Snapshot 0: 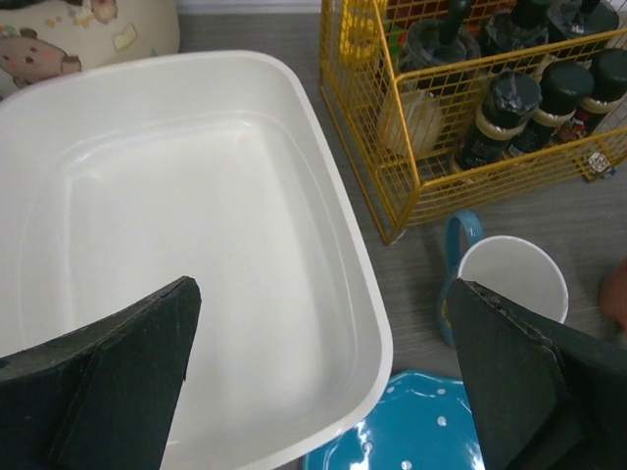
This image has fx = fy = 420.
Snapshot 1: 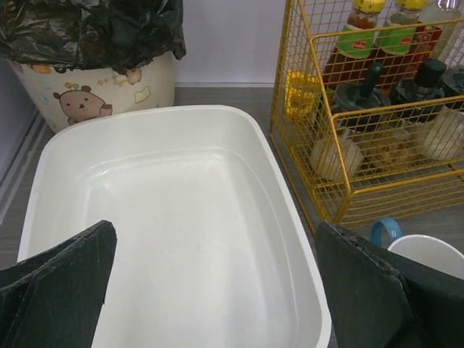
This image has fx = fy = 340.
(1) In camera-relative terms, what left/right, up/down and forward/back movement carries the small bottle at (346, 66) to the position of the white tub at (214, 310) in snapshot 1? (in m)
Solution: 0.158 to the left, 0.281 down, 0.039 back
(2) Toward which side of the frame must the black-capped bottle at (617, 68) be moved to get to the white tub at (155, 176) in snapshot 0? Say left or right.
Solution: left
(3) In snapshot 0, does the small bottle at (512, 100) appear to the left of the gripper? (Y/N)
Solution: N
